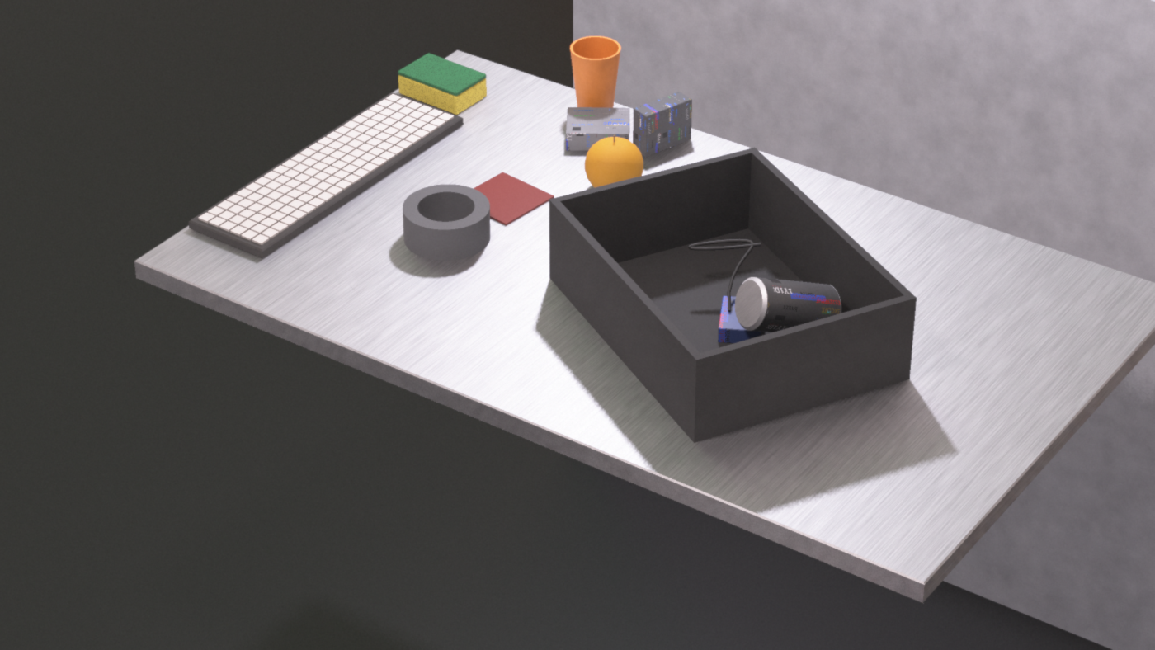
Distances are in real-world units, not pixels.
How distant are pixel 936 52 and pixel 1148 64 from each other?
13.12 inches

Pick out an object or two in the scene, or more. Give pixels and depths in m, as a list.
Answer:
- tile (511, 197): 3.607 m
- can (783, 303): 3.247 m

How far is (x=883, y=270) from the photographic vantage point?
324.0 centimetres

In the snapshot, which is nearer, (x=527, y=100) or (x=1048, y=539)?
(x=527, y=100)

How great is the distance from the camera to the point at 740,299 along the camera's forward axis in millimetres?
3274

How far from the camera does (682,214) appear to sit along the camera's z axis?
347.7 cm

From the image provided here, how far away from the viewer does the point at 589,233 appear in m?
3.31

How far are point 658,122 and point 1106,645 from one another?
3.927 feet

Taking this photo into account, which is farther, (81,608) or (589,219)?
(81,608)

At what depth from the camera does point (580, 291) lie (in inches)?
132.26

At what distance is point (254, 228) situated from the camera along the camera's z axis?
3.52 m

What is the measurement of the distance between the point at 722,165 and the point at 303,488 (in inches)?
53.90

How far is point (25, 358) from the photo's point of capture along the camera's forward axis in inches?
192.35

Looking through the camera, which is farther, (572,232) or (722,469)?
(572,232)

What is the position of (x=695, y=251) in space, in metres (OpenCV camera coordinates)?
(0.156, -0.096, 3.493)

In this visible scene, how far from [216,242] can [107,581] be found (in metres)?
1.03

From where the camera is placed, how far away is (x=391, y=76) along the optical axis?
5.78 m

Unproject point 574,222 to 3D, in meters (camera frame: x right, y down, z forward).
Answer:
(-0.004, -0.129, 3.333)
